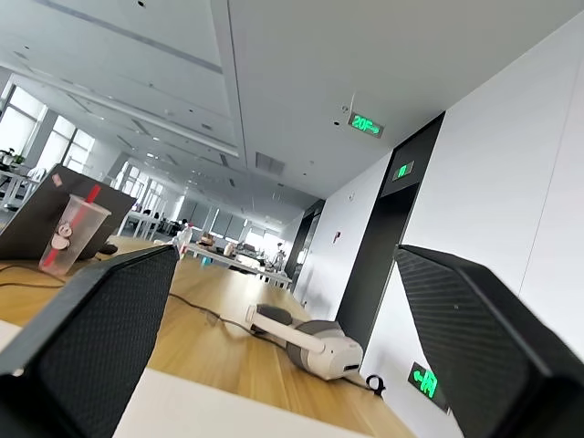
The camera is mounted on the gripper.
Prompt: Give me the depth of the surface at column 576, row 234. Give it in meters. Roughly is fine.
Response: 0.98 m

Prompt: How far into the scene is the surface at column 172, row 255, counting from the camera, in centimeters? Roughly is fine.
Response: 10 cm

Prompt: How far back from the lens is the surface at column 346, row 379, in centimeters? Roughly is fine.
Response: 60 cm

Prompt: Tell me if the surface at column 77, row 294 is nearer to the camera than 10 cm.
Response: Yes

